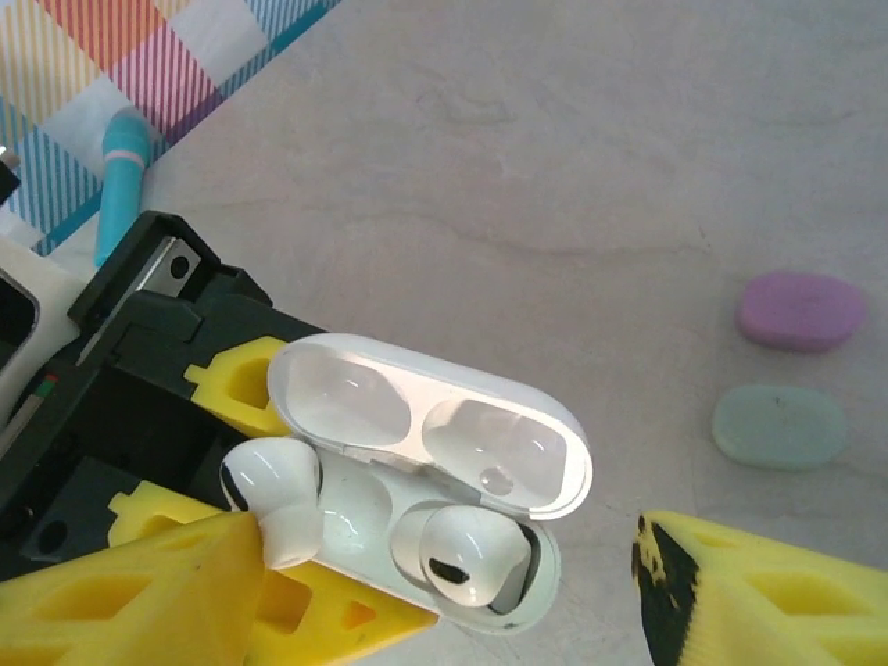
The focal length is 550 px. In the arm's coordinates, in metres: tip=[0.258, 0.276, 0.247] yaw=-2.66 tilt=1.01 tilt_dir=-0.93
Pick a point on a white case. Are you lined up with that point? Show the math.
White case: at (418, 403)
Going straight down, the gripper lands at: (446, 540)
Error right in the image ≈ -0.001 m
Error up in the image ≈ 0.021 m
Image right, in the arm's axes = (cos(yaw), sin(yaw)) = (cos(-2.66), sin(-2.66)) = (-0.886, -0.463)
Image up, in the arm's axes = (-sin(yaw), cos(yaw)) = (0.463, -0.886)
Move = error right * image right + error up * image up = -0.001 * (-0.886, -0.463) + 0.021 * (0.463, -0.886) = (0.011, -0.018) m
Goal = tip + move = (0.258, 0.276) + (0.011, -0.018) = (0.269, 0.258) m
Distance to move = sqrt(0.011^2 + (-0.018)^2) = 0.021 m
Lined up (within 0.02 m)? 0.021 >= 0.02, so no
